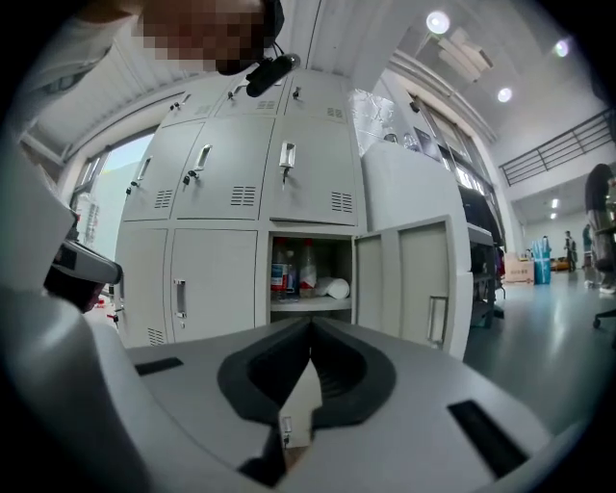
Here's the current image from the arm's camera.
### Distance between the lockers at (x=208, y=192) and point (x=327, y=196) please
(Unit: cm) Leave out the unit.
36.4

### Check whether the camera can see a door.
Yes

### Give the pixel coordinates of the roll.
(x=335, y=286)

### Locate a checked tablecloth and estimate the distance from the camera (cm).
Not in frame

